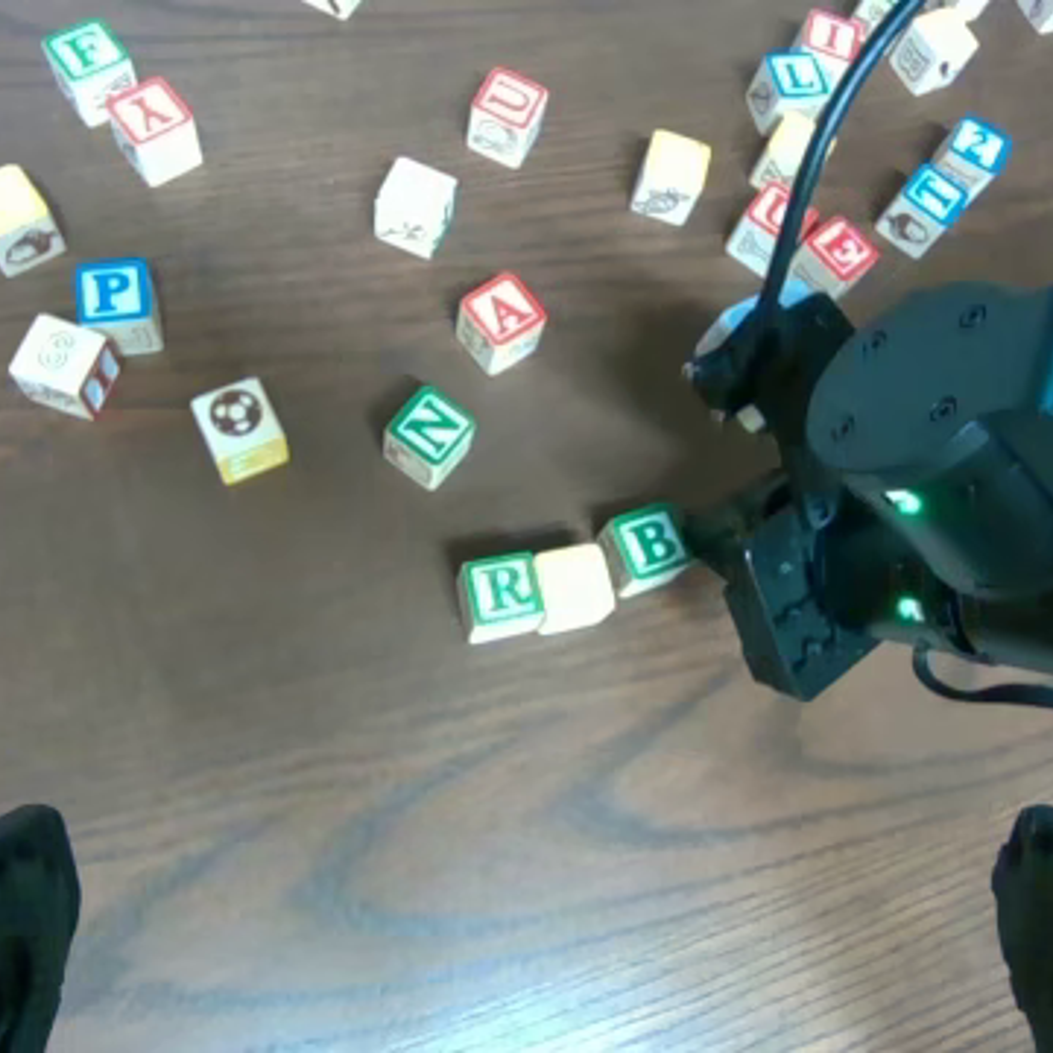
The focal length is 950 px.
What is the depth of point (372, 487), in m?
0.430
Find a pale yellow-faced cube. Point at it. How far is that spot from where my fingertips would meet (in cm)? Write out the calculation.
Where the fingertips would meet: pixel (517, 864), depth ≈ 9.5 cm
Pale yellow-faced cube: pixel (674, 174), depth ≈ 47.3 cm
Forward = object depth − fingertip depth = 47.3 − 9.5 = 37.8 cm
Right of the fingertips ≈ 7.4 cm
Down from the fingertips ≈ -21.0 cm
Total distance = √(forward² + right² + down²) = √(37.8² + 7.4² + (-21.0)²) = 43.9 cm
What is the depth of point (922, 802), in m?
0.431
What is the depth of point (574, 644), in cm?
42.5
